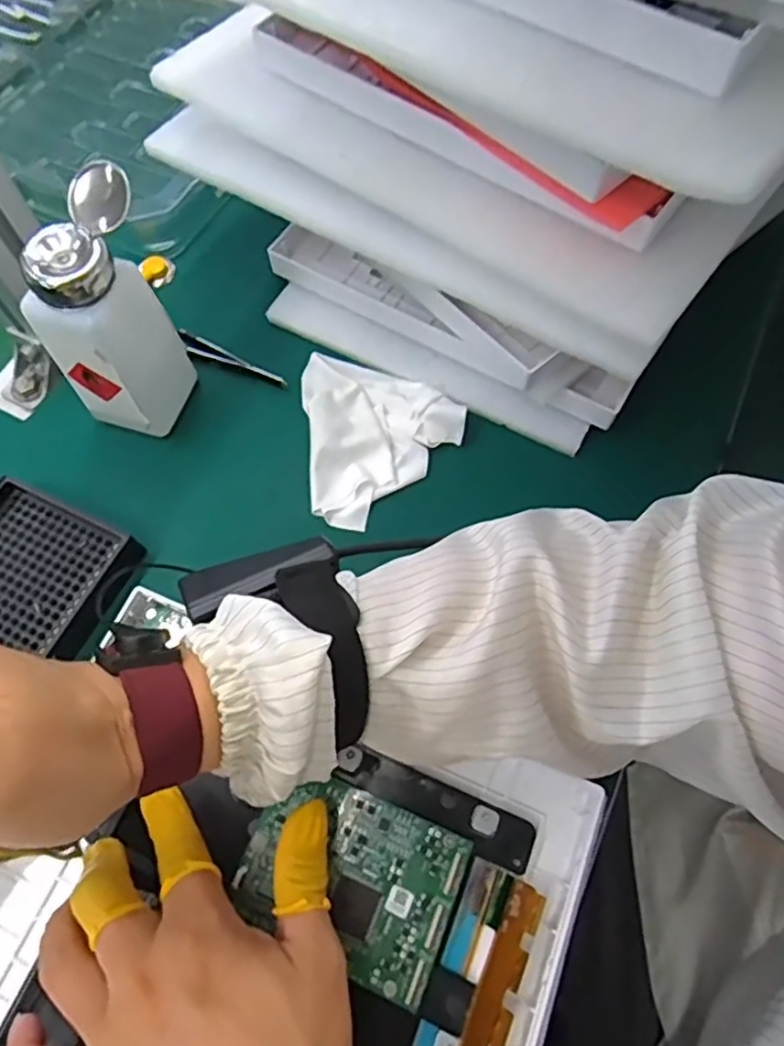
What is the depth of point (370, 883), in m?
0.29
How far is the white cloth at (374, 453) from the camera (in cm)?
40.1
